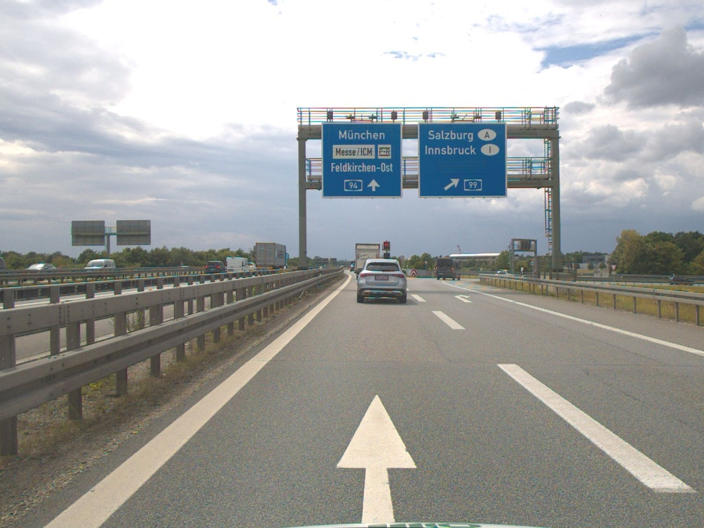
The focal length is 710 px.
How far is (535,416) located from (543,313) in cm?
1606

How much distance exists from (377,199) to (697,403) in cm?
3500

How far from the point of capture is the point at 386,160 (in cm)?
4206

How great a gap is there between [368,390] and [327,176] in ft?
113

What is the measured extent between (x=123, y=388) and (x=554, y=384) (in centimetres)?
523

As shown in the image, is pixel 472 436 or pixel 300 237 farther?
pixel 300 237

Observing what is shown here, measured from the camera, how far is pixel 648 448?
5.79m

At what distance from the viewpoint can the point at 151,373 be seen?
967 cm

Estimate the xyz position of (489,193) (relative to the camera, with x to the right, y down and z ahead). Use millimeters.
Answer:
(8171, -3999, 42025)

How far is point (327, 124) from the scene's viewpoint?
4213 centimetres

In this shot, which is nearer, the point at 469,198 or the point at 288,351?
the point at 288,351

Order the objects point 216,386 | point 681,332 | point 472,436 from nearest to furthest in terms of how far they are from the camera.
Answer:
1. point 472,436
2. point 216,386
3. point 681,332

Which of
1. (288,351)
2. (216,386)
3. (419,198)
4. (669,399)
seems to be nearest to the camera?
(669,399)

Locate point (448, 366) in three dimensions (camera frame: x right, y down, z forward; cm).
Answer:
(140, 142, 1030)

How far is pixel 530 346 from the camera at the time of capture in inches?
514

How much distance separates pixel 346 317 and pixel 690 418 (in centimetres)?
1349

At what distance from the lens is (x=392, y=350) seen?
12.3 meters

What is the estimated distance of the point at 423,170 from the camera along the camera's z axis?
4209 cm

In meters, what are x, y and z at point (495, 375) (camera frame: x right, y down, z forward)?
(1.97, 1.45, 9.64)

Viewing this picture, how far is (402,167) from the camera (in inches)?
1662

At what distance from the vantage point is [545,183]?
42.5 meters

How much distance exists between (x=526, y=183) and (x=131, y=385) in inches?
1434

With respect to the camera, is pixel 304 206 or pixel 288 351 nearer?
pixel 288 351
